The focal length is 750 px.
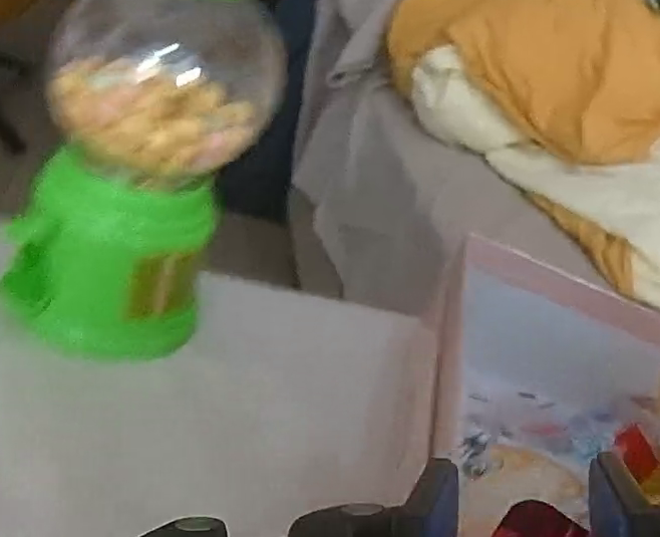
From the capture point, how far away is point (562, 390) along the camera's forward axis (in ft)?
1.122

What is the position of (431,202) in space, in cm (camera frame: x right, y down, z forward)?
(11.7, -7.7, 87.0)

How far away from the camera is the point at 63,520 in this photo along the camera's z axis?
0.686 ft

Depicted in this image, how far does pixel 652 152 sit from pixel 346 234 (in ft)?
1.471

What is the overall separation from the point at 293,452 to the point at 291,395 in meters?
0.033

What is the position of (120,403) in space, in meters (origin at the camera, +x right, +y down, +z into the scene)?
(-0.077, 0.047, 0.263)

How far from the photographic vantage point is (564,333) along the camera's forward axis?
339mm

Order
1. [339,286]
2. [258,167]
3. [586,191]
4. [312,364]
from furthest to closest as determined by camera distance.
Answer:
[258,167], [339,286], [586,191], [312,364]

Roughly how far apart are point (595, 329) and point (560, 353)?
20mm

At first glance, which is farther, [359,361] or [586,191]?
[586,191]

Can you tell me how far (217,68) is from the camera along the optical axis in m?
0.258

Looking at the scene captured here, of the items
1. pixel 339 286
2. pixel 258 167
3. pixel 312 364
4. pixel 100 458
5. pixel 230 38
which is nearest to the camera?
pixel 100 458

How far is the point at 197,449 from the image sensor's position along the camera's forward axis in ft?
0.841

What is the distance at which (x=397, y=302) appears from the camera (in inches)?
34.25

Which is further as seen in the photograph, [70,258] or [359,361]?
[359,361]

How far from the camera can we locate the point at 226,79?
0.261m

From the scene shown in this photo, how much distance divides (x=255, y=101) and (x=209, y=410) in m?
0.114

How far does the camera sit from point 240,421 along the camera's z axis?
27.8cm

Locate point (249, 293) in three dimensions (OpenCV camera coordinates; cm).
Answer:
(-3.9, 1.2, 35.6)

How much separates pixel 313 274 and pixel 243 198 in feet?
1.478

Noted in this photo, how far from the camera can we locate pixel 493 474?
24.1 cm

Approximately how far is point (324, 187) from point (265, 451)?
3.270ft
